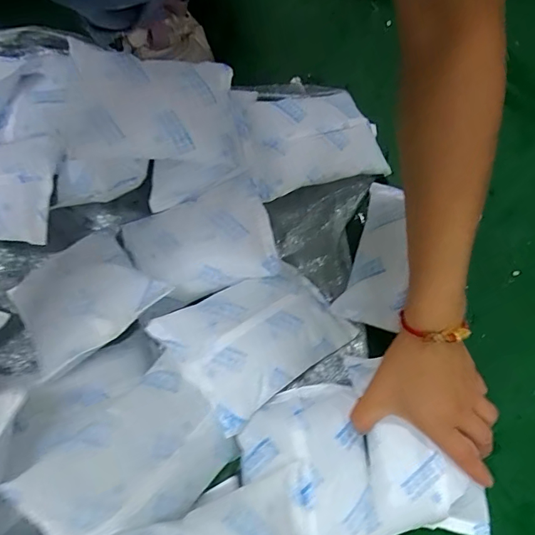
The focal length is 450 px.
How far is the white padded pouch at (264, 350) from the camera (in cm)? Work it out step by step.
Opposite edges: (186, 379), (308, 281)
Real span ≈ 14.4 cm
Span in pixels = √((308 − 186)² + (379 − 281)²) = 156 px
Distance = focal length × real span ÷ span in pixels = 450 × 14.4 ÷ 156 = 41.5 cm
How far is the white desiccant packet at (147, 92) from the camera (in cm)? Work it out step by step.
Opposite edges: (62, 113), (232, 112)
Real span ≈ 16.4 cm
Span in pixels = √((232 − 62)² + (113 − 112)²) = 170 px
Distance = focal length × real span ÷ span in pixels = 450 × 16.4 ÷ 170 = 43.4 cm
